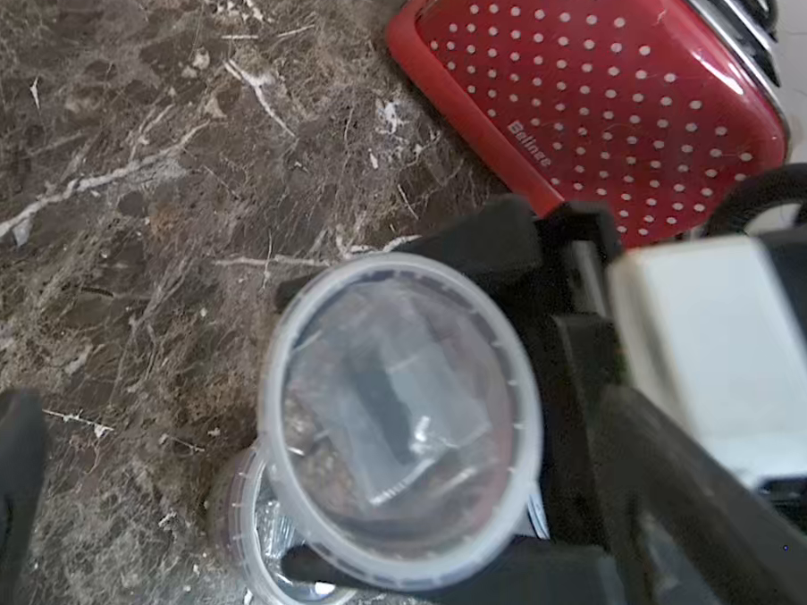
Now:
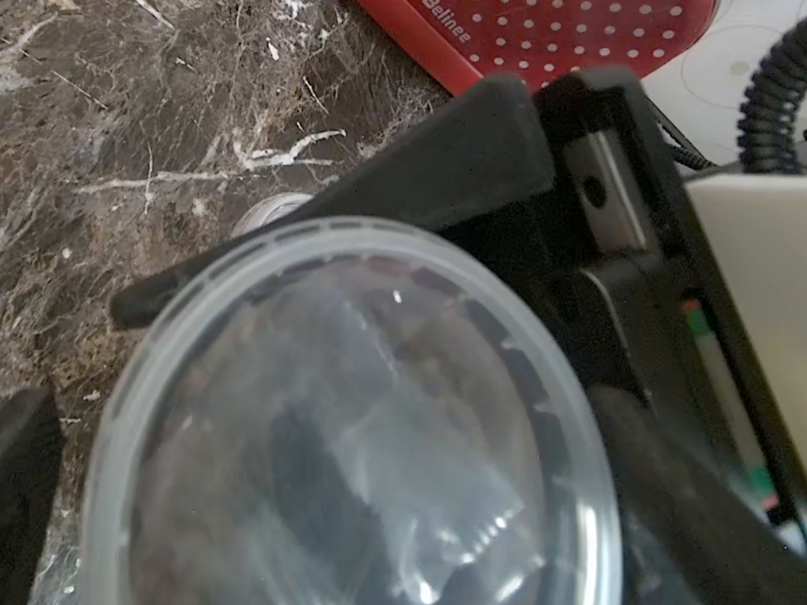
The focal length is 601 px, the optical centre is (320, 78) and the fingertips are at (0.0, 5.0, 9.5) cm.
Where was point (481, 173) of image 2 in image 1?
[495, 249]
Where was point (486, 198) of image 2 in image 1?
[499, 264]
